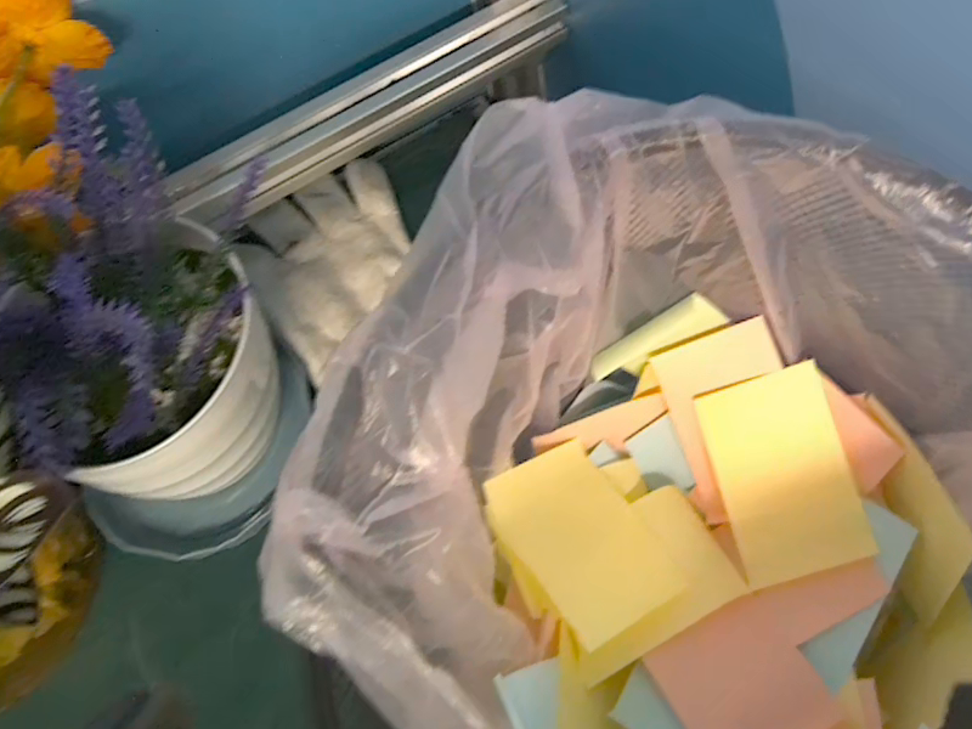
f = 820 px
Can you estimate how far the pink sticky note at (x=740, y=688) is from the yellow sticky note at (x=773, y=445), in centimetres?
7.9 centimetres

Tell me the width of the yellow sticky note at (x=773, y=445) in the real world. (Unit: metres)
0.047 metres

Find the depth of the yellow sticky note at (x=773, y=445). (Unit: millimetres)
304 millimetres

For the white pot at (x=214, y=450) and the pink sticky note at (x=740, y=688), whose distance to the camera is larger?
the white pot

